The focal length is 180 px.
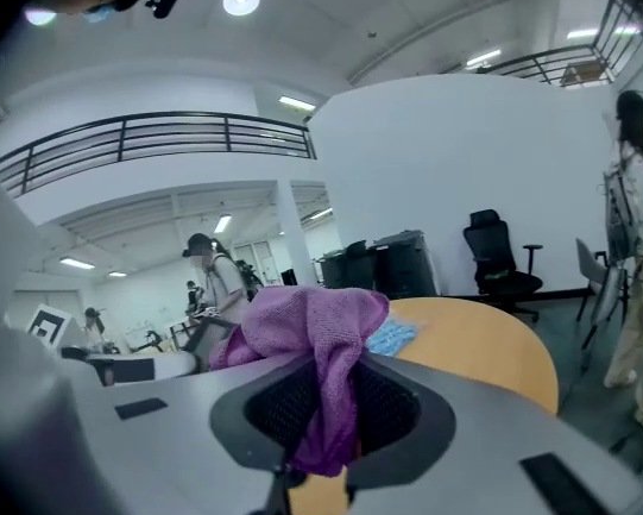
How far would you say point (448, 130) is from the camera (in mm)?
1505

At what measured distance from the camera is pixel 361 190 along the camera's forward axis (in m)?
2.586

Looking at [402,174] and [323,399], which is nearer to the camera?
[323,399]

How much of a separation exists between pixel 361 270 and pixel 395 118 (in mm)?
2036

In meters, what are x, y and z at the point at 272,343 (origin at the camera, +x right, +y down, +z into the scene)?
(-0.031, 0.052, 0.103)

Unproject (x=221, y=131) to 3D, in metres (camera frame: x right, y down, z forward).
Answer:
(-1.567, -1.939, 2.305)

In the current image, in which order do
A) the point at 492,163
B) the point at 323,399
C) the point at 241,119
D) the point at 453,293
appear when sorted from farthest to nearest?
the point at 241,119 → the point at 453,293 → the point at 492,163 → the point at 323,399

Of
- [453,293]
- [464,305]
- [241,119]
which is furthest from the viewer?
[241,119]

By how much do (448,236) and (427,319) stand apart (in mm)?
1647

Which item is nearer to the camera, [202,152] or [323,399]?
[323,399]

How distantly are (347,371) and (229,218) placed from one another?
385.4 cm

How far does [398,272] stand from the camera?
5.534 feet

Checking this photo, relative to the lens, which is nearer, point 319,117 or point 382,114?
point 382,114

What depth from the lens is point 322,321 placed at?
94mm

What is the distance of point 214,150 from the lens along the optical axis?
224.5 cm

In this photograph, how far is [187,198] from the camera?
2.476 m

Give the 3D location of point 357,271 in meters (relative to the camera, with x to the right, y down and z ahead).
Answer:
(0.398, 0.160, 1.973)

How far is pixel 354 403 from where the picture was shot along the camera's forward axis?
0.086 m

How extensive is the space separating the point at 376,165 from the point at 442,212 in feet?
3.658

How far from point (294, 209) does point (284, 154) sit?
1.033 meters

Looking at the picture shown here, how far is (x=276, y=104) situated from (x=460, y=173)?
16.110 ft

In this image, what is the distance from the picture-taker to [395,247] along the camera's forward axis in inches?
65.27

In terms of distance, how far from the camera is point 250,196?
3.340 metres
